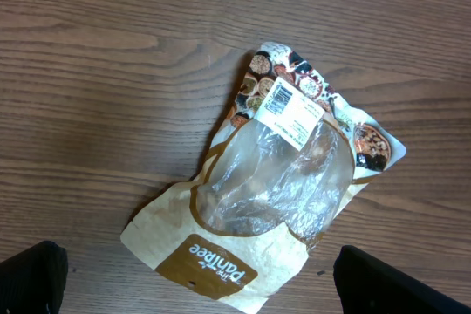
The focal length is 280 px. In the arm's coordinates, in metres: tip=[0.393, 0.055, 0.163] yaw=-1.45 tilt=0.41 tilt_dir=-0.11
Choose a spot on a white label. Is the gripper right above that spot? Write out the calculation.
White label: pixel (289, 112)
Spot straight below the gripper: (179, 184)
Error right in the image ≈ 0.081 m
Error up in the image ≈ 0.063 m
Image right, in the arm's axes = (cos(yaw), sin(yaw)) = (cos(-1.45), sin(-1.45)) = (0.121, -0.993)
Image up, in the arm's axes = (-sin(yaw), cos(yaw)) = (0.993, 0.121)
Move = error right · image right + error up · image up = 0.081 · (0.121, -0.993) + 0.063 · (0.993, 0.121) = (0.072, -0.073) m
Goal = tip + move = (0.393, 0.055) + (0.072, -0.073) = (0.465, -0.018) m
Distance to move = √(0.072² + (-0.073)²) = 0.103 m
Lined up (within 0.02 m)? 0.103 ≥ 0.02, so no
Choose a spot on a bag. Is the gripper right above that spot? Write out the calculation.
Bag: pixel (225, 235)
Spot straight below the gripper: (179, 184)
Error right in the image ≈ 0.034 m
Error up in the image ≈ -0.033 m
Image right, in the arm's axes = (cos(yaw), sin(yaw)) = (cos(-1.45), sin(-1.45)) = (0.121, -0.993)
Image up, in the arm's axes = (-sin(yaw), cos(yaw)) = (0.993, 0.121)
Move = error right · image right + error up · image up = 0.034 · (0.121, -0.993) + (-0.033) · (0.993, 0.121) = (-0.029, -0.038) m
Goal = tip + move = (0.393, 0.055) + (-0.029, -0.038) = (0.364, 0.017) m
Distance to move = √((-0.029)² + (-0.038)²) = 0.048 m
Lined up (within 0.02 m)? 0.048 ≥ 0.02, so no
